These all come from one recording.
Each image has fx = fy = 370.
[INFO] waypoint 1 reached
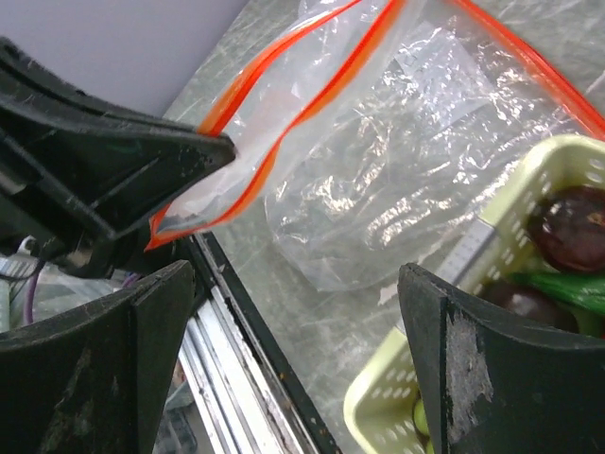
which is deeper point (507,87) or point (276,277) Point (276,277)
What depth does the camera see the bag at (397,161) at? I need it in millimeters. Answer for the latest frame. 348 millimetres
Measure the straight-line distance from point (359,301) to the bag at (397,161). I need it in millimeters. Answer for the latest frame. 134 millimetres
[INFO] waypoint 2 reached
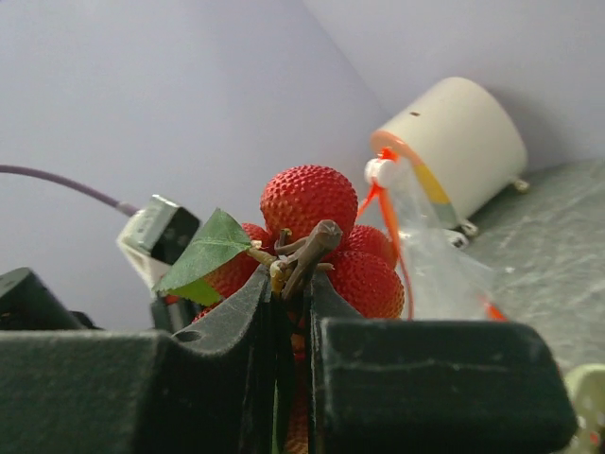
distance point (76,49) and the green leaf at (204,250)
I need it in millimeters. 739 millimetres
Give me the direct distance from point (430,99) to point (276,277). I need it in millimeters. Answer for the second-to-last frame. 231 millimetres
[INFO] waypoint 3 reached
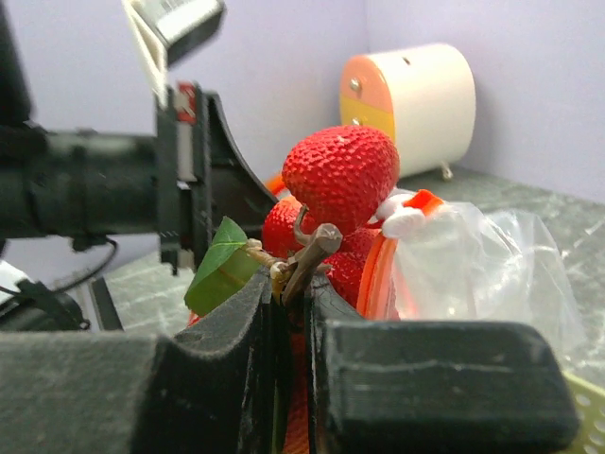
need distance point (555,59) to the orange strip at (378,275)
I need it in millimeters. 623 millimetres
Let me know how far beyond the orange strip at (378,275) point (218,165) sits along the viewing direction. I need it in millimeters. 70 millimetres
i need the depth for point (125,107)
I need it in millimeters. 613 millimetres
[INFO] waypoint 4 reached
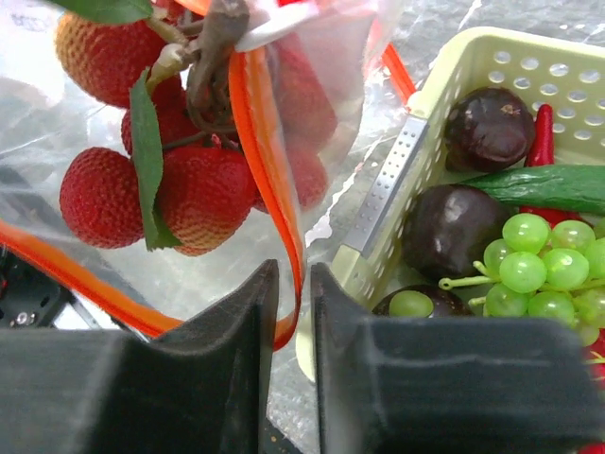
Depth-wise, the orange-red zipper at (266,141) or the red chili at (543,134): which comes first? The orange-red zipper
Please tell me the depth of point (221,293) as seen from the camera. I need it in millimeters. 289 millimetres
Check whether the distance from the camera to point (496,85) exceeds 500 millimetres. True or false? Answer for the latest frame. False
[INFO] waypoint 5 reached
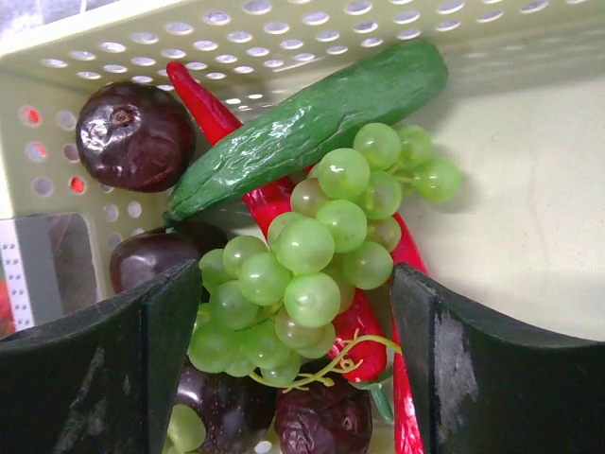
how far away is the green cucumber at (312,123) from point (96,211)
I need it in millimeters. 113 millimetres
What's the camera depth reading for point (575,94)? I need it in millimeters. 152 millimetres
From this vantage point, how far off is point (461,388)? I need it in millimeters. 80 millimetres
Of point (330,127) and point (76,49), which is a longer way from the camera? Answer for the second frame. Point (330,127)
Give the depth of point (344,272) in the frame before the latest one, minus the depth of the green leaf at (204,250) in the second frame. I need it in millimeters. 46 millimetres
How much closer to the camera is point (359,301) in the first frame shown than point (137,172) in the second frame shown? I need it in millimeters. 369 millimetres
